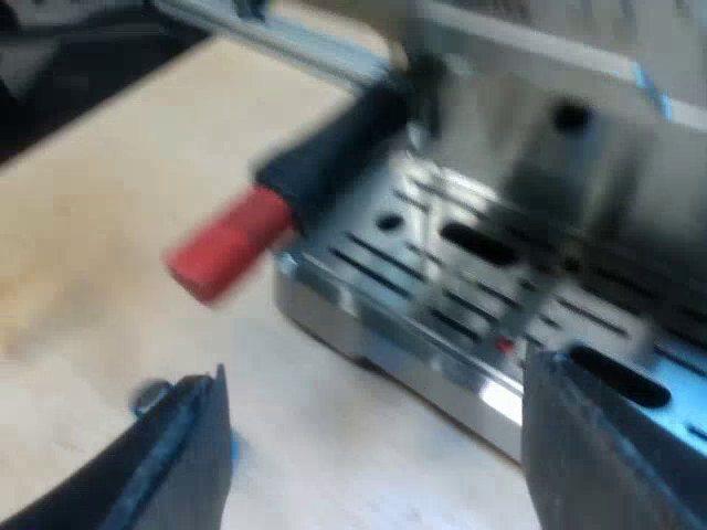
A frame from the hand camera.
Query: distance camera the pale wooden tabletop at 99,220
Give it in millimeters. Number only.
Result: 587
Query: Which of the spot at pixel 343,151 and the spot at pixel 389,463 is at the greater distance from the camera?
Result: spot at pixel 389,463
Query: Between the spot at pixel 137,243 and the dark handle at 330,154, which is at greater depth?
Result: spot at pixel 137,243
Query: From where this photo was taken, how far away is the spot at pixel 690,382 in millimeters? Number only.
Result: 332
Query: How far does the camera sit from the spot at pixel 502,201 in millimeters? Number only.
Result: 437
Query: Camera-to-spot at pixel 476,279 range in millimeters? Number only.
Result: 397
